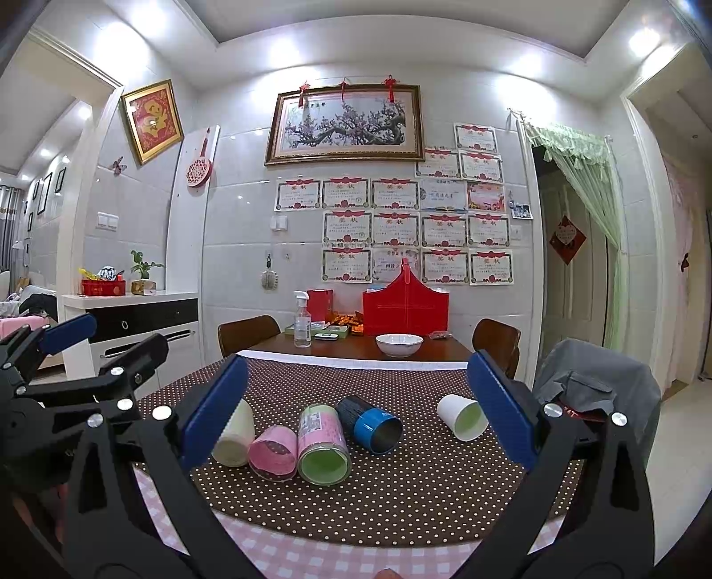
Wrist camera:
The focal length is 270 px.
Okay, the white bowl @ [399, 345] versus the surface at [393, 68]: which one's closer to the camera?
the white bowl @ [399, 345]
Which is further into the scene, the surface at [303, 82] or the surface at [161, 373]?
the surface at [303, 82]
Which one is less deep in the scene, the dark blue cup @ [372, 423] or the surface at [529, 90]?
the dark blue cup @ [372, 423]
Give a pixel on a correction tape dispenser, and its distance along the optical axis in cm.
The camera can't see the correction tape dispenser from here.
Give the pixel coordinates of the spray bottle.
[301, 321]
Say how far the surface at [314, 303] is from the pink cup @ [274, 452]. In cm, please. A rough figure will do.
~112 centimeters
